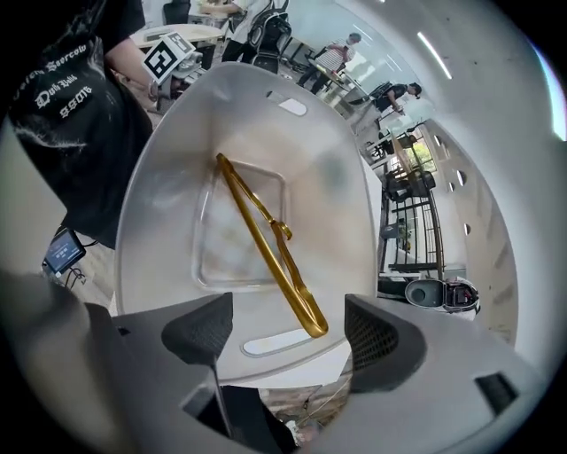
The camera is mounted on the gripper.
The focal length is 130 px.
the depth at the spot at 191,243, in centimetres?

Estimated at 27.7 centimetres.

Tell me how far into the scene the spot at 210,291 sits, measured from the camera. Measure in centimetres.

Roughly 27.6 centimetres from the viewpoint.

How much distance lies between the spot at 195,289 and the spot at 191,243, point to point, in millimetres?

About 110 millimetres, straight-line.

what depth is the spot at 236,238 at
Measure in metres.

That's 0.326 metres.

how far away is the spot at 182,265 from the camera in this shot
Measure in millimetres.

Roughly 260 millimetres.

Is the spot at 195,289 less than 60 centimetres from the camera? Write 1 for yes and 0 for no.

1

